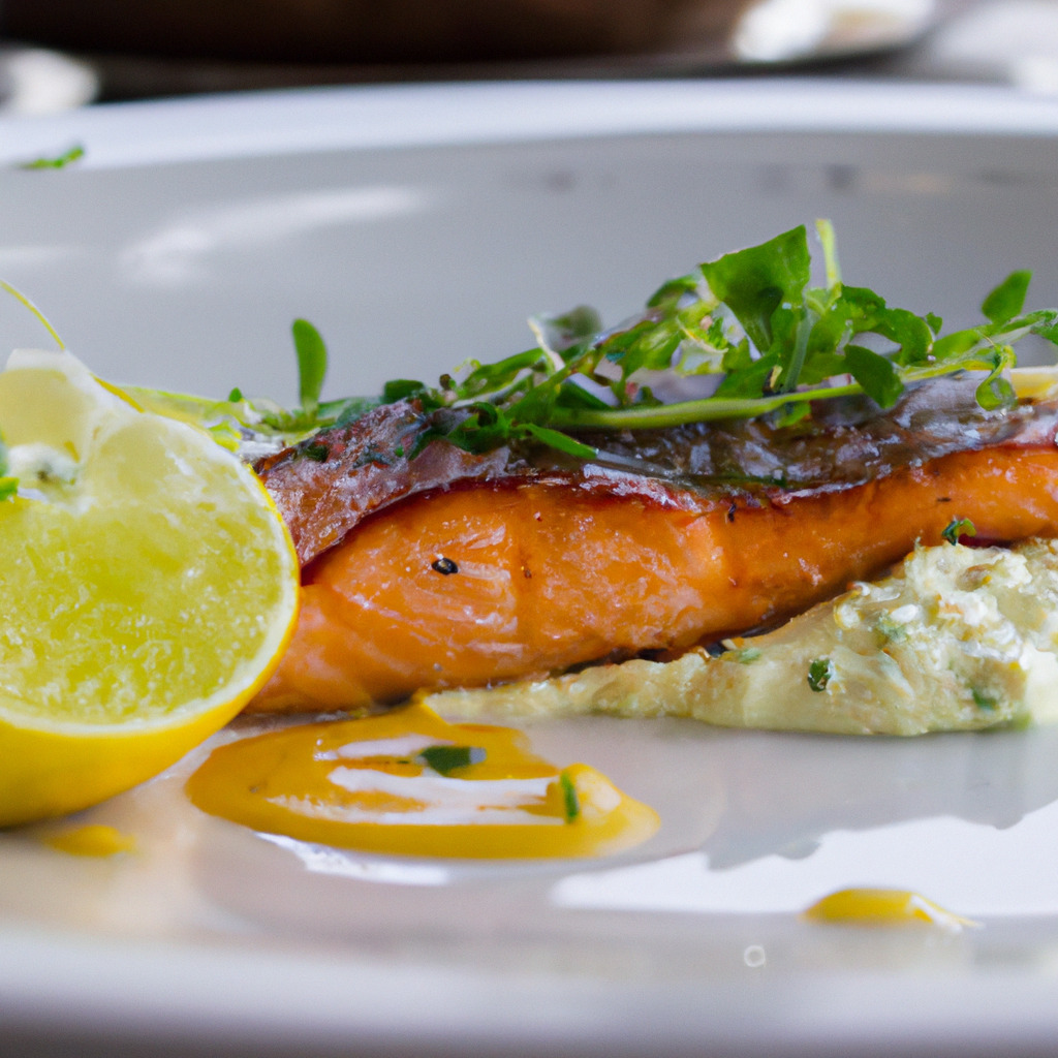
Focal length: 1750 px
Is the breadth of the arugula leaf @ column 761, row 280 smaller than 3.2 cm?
Yes
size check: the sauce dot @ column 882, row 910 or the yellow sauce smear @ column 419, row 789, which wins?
The yellow sauce smear
